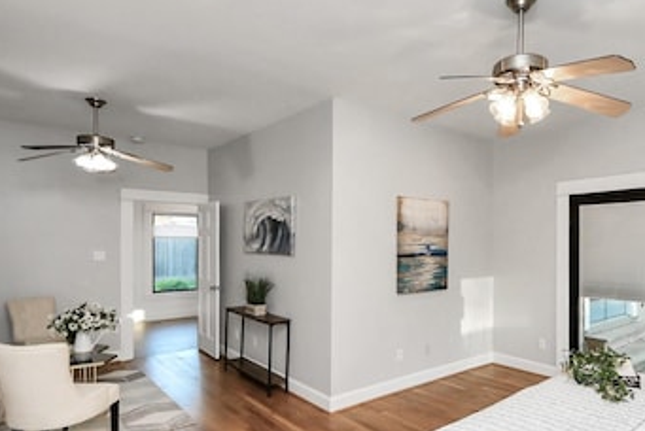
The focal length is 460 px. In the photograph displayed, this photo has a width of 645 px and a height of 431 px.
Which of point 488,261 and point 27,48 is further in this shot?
point 488,261

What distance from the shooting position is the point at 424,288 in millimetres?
4596

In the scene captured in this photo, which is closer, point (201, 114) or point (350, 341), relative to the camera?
point (350, 341)

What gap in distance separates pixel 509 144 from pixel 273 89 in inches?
110

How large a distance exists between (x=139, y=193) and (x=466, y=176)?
4071mm

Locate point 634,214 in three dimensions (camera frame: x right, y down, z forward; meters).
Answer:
(3.05, -0.01, 3.91)

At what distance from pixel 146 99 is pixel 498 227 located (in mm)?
3887

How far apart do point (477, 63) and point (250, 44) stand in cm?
153

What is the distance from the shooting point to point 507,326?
5.05m

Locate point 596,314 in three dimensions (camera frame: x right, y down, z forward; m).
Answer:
(2.88, 1.04, 4.25)

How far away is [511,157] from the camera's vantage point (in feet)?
16.6

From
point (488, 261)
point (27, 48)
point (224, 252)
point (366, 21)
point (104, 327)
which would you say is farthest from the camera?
point (224, 252)

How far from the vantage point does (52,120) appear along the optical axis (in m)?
5.64

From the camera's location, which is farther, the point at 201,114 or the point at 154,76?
the point at 201,114

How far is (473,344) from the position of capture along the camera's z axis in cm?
506

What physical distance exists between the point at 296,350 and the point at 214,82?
99.6 inches

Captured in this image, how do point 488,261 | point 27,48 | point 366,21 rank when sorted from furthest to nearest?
point 488,261, point 27,48, point 366,21

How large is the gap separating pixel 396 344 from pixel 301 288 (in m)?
1.08

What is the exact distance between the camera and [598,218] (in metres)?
4.22

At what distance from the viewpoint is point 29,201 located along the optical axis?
588cm

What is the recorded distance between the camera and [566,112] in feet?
13.4

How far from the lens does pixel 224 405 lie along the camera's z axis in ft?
14.3

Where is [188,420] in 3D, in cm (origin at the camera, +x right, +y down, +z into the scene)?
(-103, 171, 406)
